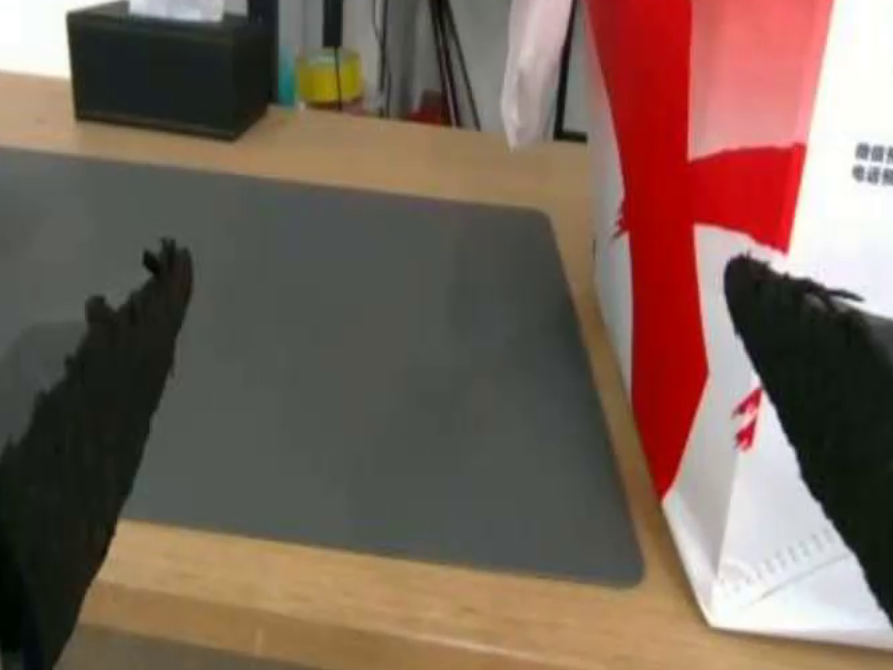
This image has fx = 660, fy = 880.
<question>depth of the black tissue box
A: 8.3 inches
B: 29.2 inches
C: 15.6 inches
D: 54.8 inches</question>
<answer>B</answer>
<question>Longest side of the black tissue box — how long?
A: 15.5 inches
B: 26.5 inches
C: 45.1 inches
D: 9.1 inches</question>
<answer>D</answer>
